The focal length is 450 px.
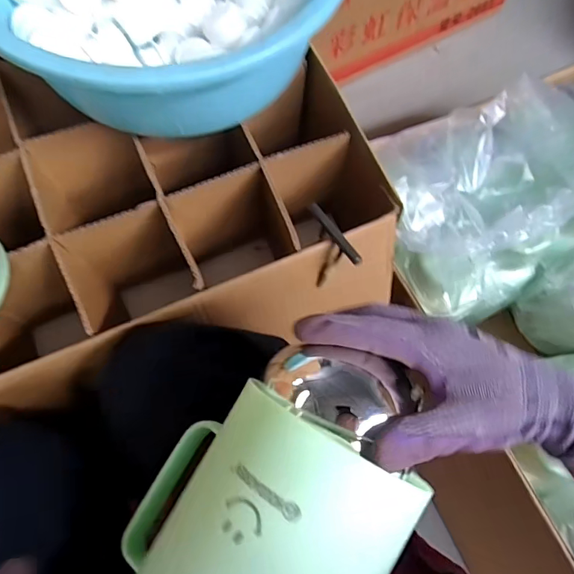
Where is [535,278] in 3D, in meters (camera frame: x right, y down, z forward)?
(0.402, -0.013, 0.725)

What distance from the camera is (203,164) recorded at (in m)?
0.64

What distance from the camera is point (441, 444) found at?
233 millimetres

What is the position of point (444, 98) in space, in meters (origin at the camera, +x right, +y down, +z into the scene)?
(0.394, -0.471, 1.141)

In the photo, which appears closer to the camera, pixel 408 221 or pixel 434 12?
pixel 408 221

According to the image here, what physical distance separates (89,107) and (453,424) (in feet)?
1.47

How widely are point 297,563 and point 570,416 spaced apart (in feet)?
0.55

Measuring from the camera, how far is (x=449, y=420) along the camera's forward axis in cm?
23.7

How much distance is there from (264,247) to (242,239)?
0.04 metres

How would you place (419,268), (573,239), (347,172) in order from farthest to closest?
1. (573,239)
2. (419,268)
3. (347,172)

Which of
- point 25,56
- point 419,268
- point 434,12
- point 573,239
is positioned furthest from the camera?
point 434,12

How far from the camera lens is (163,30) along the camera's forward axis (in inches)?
20.48

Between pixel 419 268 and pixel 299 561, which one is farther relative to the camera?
pixel 419 268

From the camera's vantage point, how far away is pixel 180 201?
1.600 ft

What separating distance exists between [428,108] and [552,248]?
0.60m

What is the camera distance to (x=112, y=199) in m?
0.63

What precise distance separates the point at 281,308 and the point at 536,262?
46.8cm

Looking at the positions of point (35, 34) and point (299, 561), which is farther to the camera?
point (35, 34)

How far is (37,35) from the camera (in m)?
0.47

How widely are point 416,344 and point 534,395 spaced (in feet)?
0.23

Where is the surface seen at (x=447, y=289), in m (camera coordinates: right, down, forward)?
(0.205, 0.004, 0.575)

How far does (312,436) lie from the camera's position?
0.23 meters

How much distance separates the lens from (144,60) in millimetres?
484
